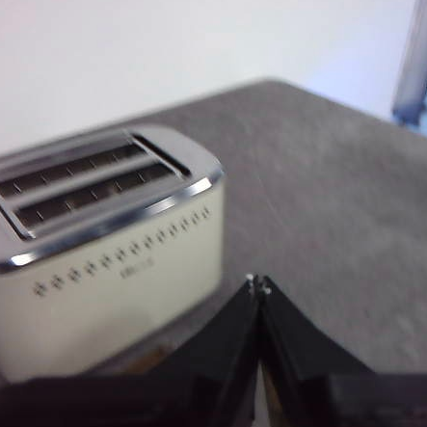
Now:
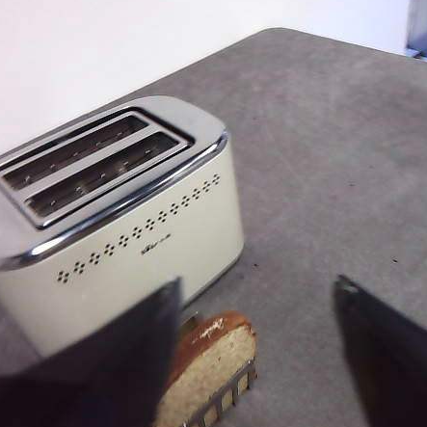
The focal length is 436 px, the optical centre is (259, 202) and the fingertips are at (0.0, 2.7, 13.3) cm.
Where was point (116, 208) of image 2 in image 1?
[104, 229]
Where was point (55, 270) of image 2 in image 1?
[34, 282]
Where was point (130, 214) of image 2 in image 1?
[118, 236]
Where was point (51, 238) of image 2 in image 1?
[34, 250]
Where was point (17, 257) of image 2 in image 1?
out of view
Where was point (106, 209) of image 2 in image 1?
[94, 229]
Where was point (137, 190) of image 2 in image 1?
[127, 213]
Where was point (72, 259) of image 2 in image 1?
[53, 274]
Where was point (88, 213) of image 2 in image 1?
[75, 230]
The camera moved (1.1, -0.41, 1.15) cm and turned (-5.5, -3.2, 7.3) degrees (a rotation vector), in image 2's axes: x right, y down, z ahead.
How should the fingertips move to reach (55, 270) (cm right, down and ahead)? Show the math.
In image 1: (34, 282)
Lens distortion: small
With the camera's turn undone = (34, 282) rotated by (5.5, 3.2, -7.3) degrees = (76, 263)
Shift in x = 76 - 55 = 21 px
Pixels from centre = 76 - 259 = -183 px
Depth = (focal length × move right - pixels from centre × move ahead) / shift = (436 × 1.1 - (-183) × 1.15) / 21 = (479.6 - (-210.45)) / 21 = 690.05 / 21 = 32.9 cm
Right of the camera ≈ -15.2 cm
Down from the camera ≈ 5.1 cm
Offset = (right, down, depth) - fingertips = (-15.2, 5.1, 32.9) - (0.0, 2.7, 13.3) = (-15.2, 2.4, 19.6) cm
Would closing now pinch that exact spot? no
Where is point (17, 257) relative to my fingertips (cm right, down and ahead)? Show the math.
In image 1: out of view, so can't triangulate
Estimated depth ≈ 32.4 cm
Right of the camera ≈ -17.8 cm
Down from the camera ≈ 4.0 cm
Offset = (right, down, depth) - fingertips = (-17.8, 4.0, 32.4) - (0.0, 2.7, 13.3) = (-17.8, 1.3, 19.1) cm
Would closing now pinch that exact spot? no
